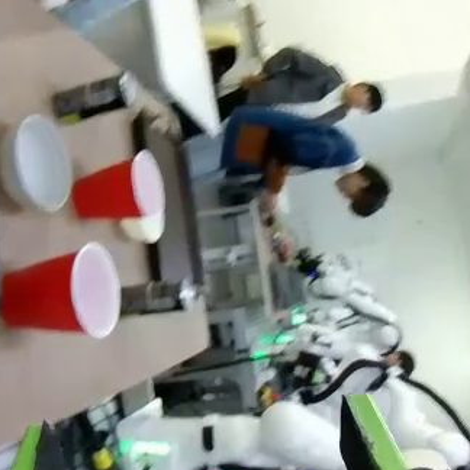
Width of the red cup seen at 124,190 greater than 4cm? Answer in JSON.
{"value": true}
